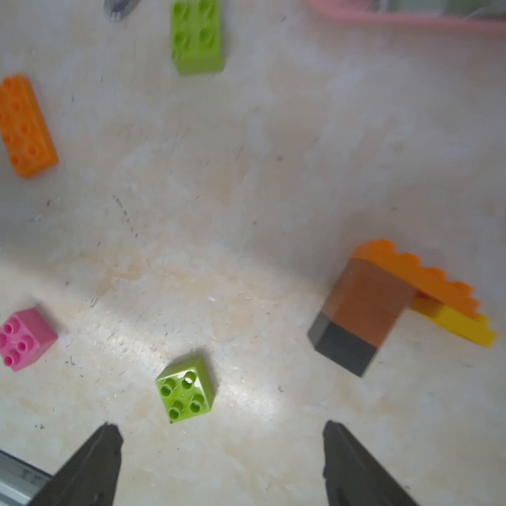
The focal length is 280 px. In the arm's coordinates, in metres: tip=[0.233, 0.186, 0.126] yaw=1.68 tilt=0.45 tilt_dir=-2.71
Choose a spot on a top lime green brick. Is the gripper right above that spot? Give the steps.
Top lime green brick: pixel (196, 44)
Going straight down, the gripper lands at: (247, 336)
Gap right in the image: about -0.032 m
Gap up in the image: about 0.177 m
Image right, in the arm's axes = (cos(yaw), sin(yaw)) = (cos(1.68), sin(1.68)) = (-0.109, 0.994)
Image up, in the arm's axes = (-sin(yaw), cos(yaw)) = (-0.994, -0.109)
Move = gap right * image right + gap up * image up = -0.032 * (-0.109, 0.994) + 0.177 * (-0.994, -0.109) = (-0.172, -0.051) m
Target = tip + move = (0.233, 0.186) + (-0.172, -0.051) = (0.061, 0.135) m
Length of the move = sqrt((-0.172)^2 + (-0.051)^2) = 0.179 m
Lined up (within 0.02 m)? 0.179 >= 0.02, so no
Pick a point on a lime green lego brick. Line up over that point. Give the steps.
Lime green lego brick: pixel (182, 383)
Going straight down, the gripper lands at: (247, 336)
Gap right in the image: about -0.042 m
Gap up in the image: about -0.027 m
Image right, in the arm's axes = (cos(yaw), sin(yaw)) = (cos(1.68), sin(1.68)) = (-0.109, 0.994)
Image up, in the arm's axes = (-sin(yaw), cos(yaw)) = (-0.994, -0.109)
Move = gap right * image right + gap up * image up = -0.042 * (-0.109, 0.994) + (-0.027) * (-0.994, -0.109) = (0.031, -0.039) m
Target = tip + move = (0.233, 0.186) + (0.031, -0.039) = (0.264, 0.147) m
Length of the move = sqrt(0.031^2 + (-0.039)^2) = 0.050 m
Lined up before the move (within 0.02 m)? 0.050 >= 0.02, so no
